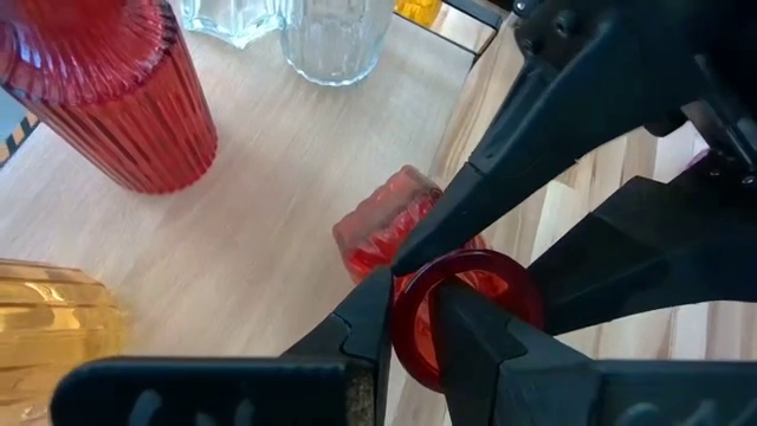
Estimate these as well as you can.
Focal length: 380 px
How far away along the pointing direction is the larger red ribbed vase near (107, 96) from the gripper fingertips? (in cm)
3.0 cm
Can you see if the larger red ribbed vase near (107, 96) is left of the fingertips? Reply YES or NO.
YES
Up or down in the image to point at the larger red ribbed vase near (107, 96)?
up
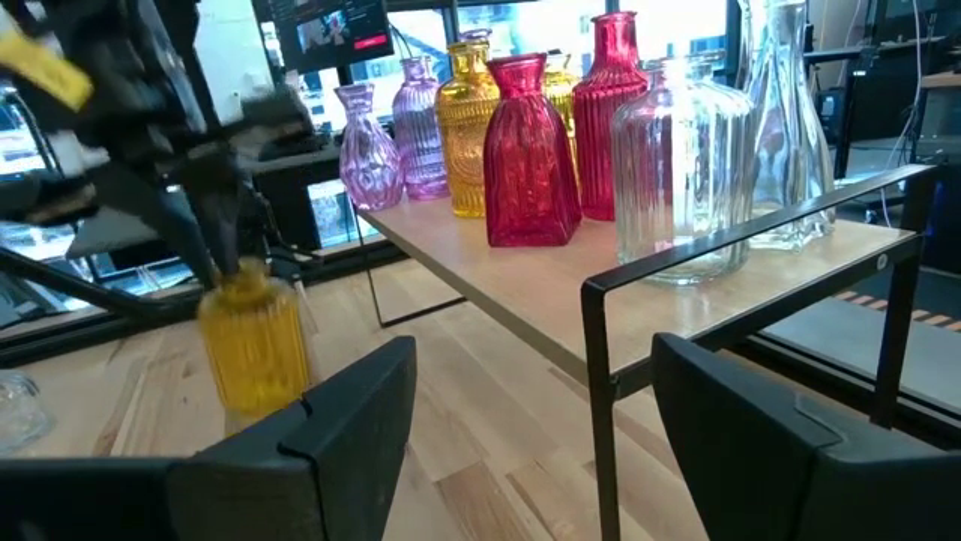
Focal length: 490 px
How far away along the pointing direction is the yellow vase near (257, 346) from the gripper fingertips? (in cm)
17.6 cm
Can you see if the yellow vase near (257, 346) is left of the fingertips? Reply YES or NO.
YES
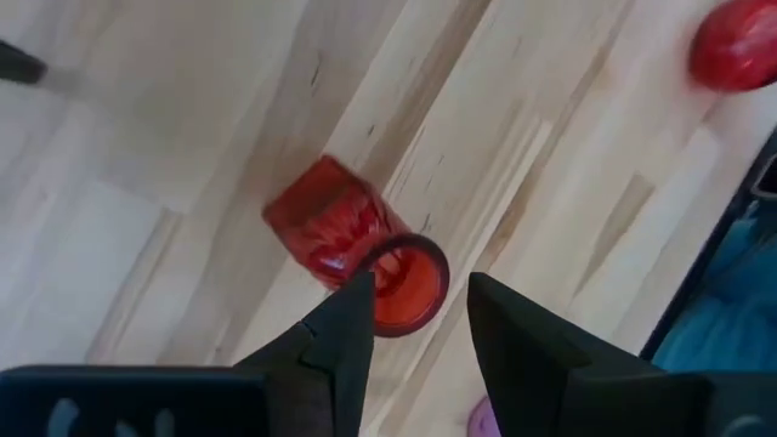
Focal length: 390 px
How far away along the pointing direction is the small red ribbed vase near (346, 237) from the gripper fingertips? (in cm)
4.4 cm
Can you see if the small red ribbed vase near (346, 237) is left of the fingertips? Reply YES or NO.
YES
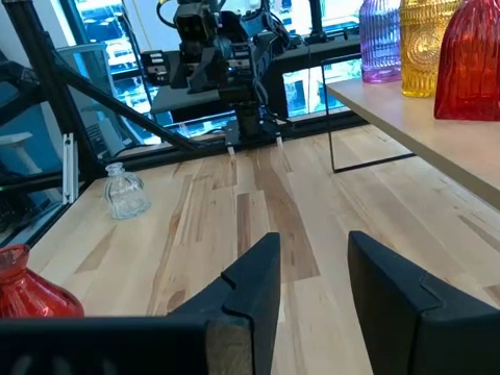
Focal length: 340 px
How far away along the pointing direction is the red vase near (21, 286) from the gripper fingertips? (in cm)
14.4 cm
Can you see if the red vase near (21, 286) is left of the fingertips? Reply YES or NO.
YES
